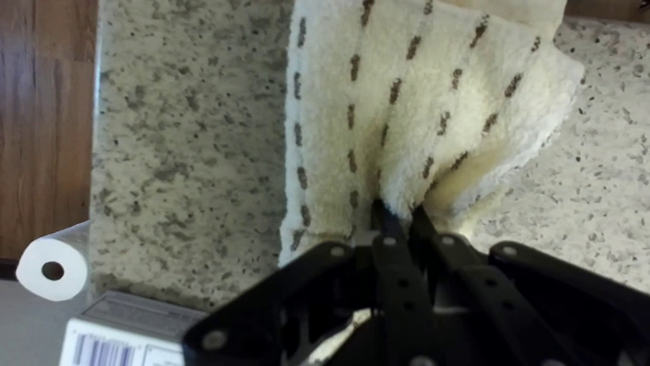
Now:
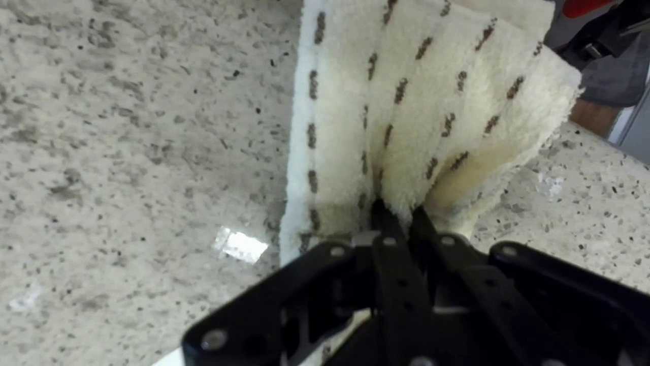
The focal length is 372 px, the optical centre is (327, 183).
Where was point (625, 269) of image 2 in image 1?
out of view
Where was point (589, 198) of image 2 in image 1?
out of view
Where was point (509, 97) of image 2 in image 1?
moved
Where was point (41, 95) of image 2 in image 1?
hidden
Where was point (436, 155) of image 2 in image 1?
moved
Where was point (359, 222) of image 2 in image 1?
moved
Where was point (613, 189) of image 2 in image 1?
out of view
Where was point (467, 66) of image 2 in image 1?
moved
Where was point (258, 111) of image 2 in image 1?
[578, 162]
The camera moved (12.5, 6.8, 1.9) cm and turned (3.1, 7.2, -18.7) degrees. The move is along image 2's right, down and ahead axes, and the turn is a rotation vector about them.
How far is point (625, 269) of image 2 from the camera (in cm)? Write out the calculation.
Match in image 1: out of view, so can't triangulate
Depth ≈ 19.6 cm
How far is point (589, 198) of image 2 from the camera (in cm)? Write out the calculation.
Match in image 1: out of view, so can't triangulate
Depth ≈ 19.0 cm
